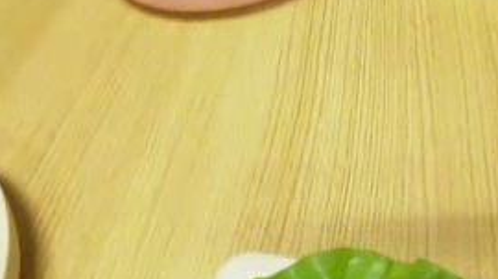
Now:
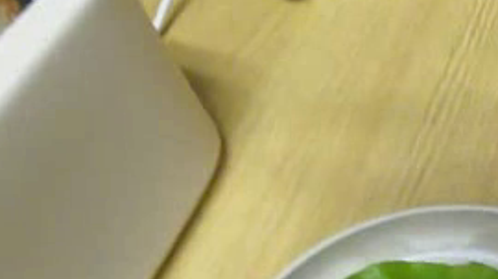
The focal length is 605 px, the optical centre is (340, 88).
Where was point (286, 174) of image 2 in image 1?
out of view
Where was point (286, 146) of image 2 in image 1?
out of view
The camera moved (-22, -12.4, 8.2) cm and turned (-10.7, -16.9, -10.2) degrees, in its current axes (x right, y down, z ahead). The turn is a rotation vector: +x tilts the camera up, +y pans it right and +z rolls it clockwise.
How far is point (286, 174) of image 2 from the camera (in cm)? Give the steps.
Match in image 1: out of view, so can't triangulate
Estimated depth ≈ 32.8 cm
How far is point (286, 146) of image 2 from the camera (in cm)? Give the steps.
Match in image 1: out of view, so can't triangulate
Estimated depth ≈ 34.1 cm
